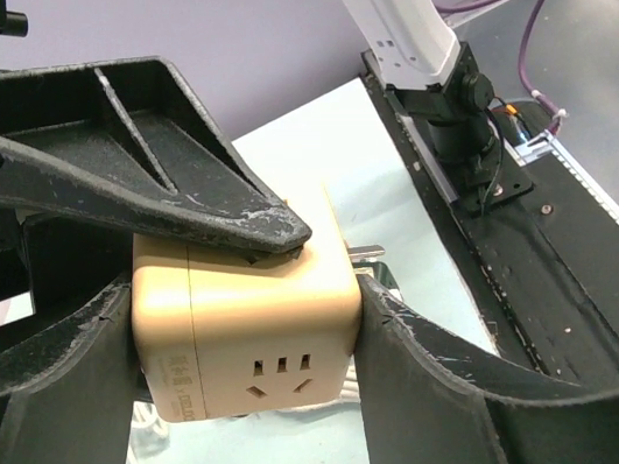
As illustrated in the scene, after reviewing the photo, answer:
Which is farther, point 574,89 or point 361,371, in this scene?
point 574,89

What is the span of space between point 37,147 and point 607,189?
0.53m

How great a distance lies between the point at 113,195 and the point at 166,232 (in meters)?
0.02

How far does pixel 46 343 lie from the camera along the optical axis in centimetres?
8.8

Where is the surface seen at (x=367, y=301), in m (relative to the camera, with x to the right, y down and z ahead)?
(0.014, 0.017, 0.124)

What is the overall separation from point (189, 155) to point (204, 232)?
3.1 centimetres

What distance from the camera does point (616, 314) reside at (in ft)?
1.43

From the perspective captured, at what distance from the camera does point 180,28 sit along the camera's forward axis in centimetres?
74.7

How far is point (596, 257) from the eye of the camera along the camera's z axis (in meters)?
0.47

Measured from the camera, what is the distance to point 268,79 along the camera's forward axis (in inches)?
32.95

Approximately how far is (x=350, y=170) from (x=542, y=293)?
11.66 inches

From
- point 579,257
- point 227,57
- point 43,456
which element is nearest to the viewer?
point 43,456

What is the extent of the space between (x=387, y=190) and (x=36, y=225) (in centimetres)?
53.8

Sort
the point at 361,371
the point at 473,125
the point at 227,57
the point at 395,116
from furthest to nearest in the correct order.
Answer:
the point at 227,57 > the point at 395,116 > the point at 473,125 > the point at 361,371

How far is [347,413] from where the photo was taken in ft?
1.57

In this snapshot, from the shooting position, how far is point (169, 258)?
12.6cm

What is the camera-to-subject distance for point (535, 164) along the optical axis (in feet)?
1.84

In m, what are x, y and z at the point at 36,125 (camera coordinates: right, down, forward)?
(-0.078, -0.030, 0.135)

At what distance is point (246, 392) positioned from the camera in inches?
5.36

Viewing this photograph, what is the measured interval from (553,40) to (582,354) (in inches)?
17.27

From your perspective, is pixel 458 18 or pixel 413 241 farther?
pixel 458 18

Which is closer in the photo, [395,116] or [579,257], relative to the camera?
[579,257]

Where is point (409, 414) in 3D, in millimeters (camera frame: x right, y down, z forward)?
(17, 32, 91)
